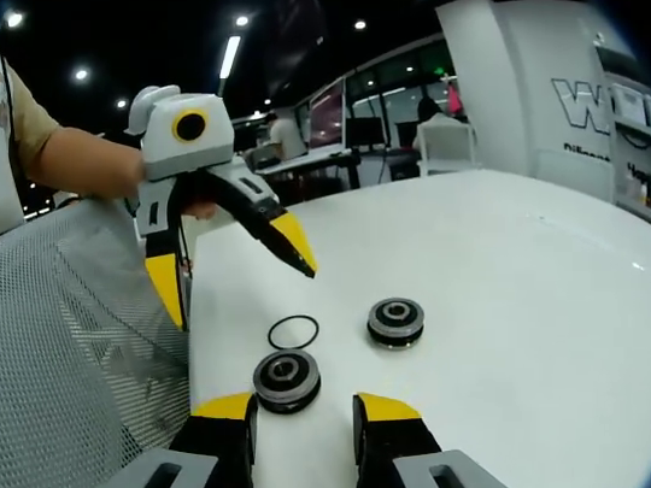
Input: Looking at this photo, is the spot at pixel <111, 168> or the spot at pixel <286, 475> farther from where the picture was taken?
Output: The spot at pixel <111, 168> is deeper.
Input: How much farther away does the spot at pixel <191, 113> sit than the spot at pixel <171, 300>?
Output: Close to 2.6 cm.
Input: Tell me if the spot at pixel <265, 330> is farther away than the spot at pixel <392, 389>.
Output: Yes
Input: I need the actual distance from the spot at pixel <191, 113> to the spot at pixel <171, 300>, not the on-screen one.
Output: I'd say 13.5 cm.
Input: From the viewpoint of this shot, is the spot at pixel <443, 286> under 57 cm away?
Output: Yes
